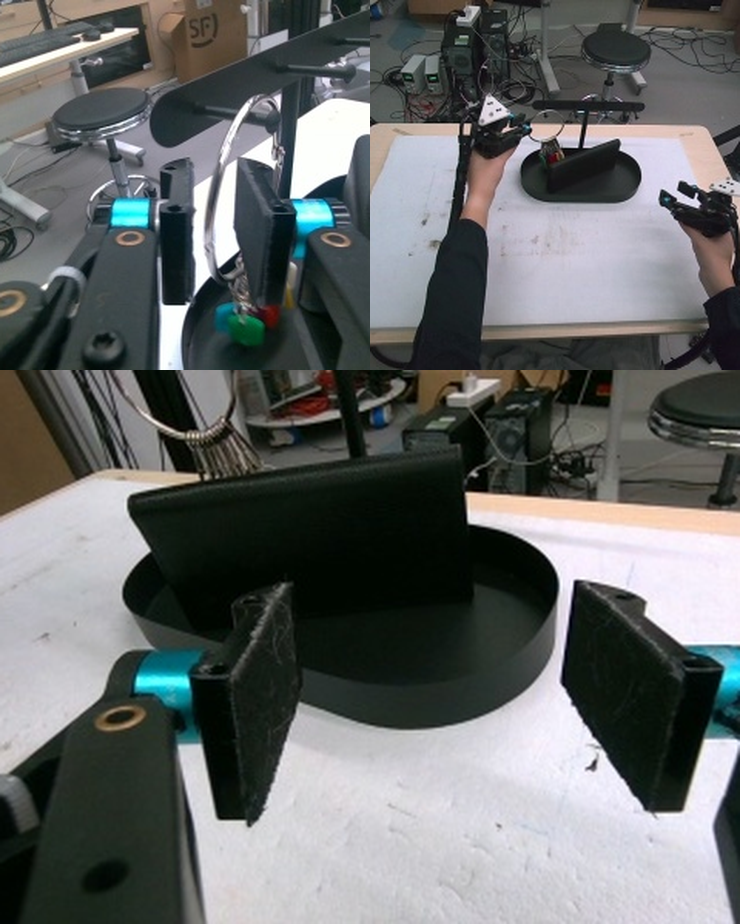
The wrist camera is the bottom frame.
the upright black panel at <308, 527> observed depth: 0.28 metres
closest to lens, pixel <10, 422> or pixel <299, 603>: pixel <299, 603>
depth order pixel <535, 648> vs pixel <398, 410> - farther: pixel <398, 410>
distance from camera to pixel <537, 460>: 1.65 metres
